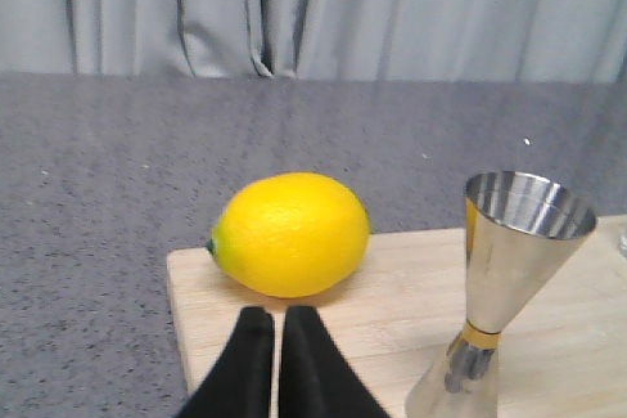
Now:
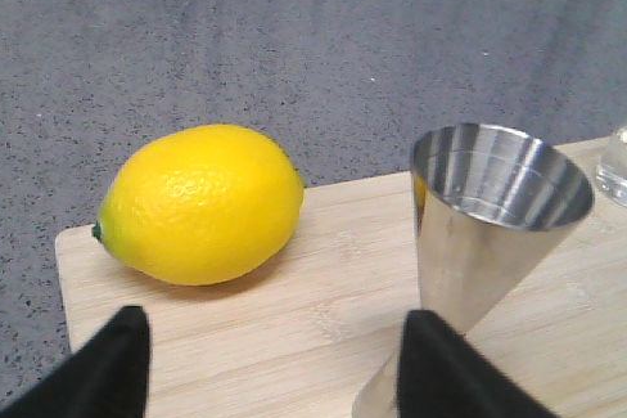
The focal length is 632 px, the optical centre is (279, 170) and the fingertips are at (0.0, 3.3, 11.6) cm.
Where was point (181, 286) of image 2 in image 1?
[270, 297]
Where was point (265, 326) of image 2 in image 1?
[335, 334]
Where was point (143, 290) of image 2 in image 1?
[237, 299]
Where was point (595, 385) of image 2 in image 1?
[611, 403]
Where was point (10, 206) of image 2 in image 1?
[126, 233]
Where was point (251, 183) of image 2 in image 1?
[333, 216]
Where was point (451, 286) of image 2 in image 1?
[490, 285]
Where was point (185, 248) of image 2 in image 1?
[279, 263]
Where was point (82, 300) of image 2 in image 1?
[190, 303]
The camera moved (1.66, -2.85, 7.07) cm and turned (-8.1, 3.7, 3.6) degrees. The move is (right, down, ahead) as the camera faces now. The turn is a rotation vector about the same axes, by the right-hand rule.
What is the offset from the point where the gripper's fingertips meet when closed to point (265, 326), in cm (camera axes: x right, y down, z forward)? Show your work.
Match in image 1: (335, 334)
Lens distortion: small
Corrected for the turn = (335, 334) rotated by (8.1, -3.7, -3.6) degrees = (300, 239)
Shift in y = 239 - 326 = -87 px
Pixels from centre = 239 - 170 = 69 px
Depth = (focal length * move down - pixels from centre * move ahead) / shift = (632 * (-2.85) - 69 * 7.07) / (-87) = (-1801.2 - 487.83) / (-87) = -2289.03 / (-87) = 26.3 cm
Right of the camera = (x - centre x) * depth / focal length = (265 - 279) * 26.3 / 632 = -0.6 cm
Down from the camera = (y - centre y) * depth / focal length = (326 - 170) * 26.3 / 632 = 6.5 cm
From the fingertips = (right, down, depth) - fingertips = (-0.6, 6.5, 26.3) - (0.0, 3.3, 11.6) = (-0.6, 3.2, 14.7) cm
Between the fingers? no
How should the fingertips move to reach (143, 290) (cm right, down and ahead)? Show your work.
Match in image 1: (237, 299)
Lens distortion: small
Corrected for the turn = (237, 299) rotated by (8.1, -3.7, -3.6) degrees = (202, 212)
Shift in y = 212 - 290 = -78 px
Pixels from centre = 212 - 170 = 42 px
Depth = (focal length * move down - pixels from centre * move ahead) / shift = (632 * (-2.85) - 42 * 7.07) / (-78) = (-1801.2 - 296.94) / (-78) = -2098.14 / (-78) = 26.9 cm
Right of the camera = (x - centre x) * depth / focal length = (143 - 279) * 26.9 / 632 = -5.8 cm
Down from the camera = (y - centre y) * depth / focal length = (290 - 170) * 26.9 / 632 = 5.1 cm
From the fingertips = (right, down, depth) - fingertips = (-5.8, 5.1, 26.9) - (0.0, 3.3, 11.6) = (-5.8, 1.8, 15.3) cm
Between the fingers? no
